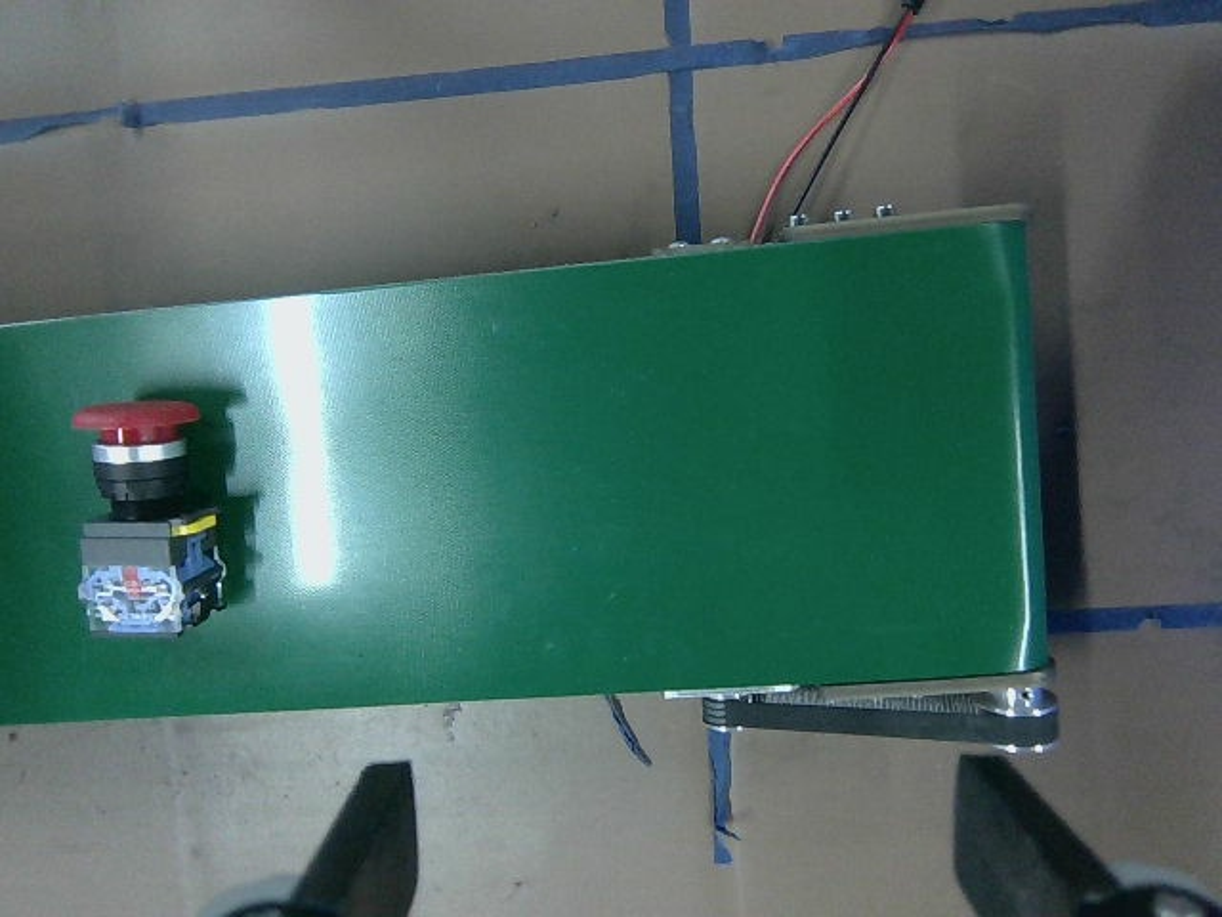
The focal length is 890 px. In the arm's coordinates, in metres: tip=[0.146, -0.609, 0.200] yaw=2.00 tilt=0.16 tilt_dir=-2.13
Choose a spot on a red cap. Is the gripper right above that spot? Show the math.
Red cap: at (125, 421)
Going straight down, the gripper lands at: (689, 634)
Gap right in the image ≈ -0.189 m
Gap up in the image ≈ 0.078 m
Image right, in the arm's axes = (cos(yaw), sin(yaw)) = (cos(2.00), sin(2.00)) = (-0.416, 0.909)
Image up, in the arm's axes = (-sin(yaw), cos(yaw)) = (-0.909, -0.416)
Move = gap right · image right + gap up · image up = -0.189 · (-0.416, 0.909) + 0.078 · (-0.909, -0.416) = (0.008, -0.204) m
Target = tip + move = (0.146, -0.609) + (0.008, -0.204) = (0.154, -0.813) m
Length of the move = √(0.008² + (-0.204)²) = 0.204 m
Lined up (within 0.02 m)? 0.204 ≥ 0.02, so no
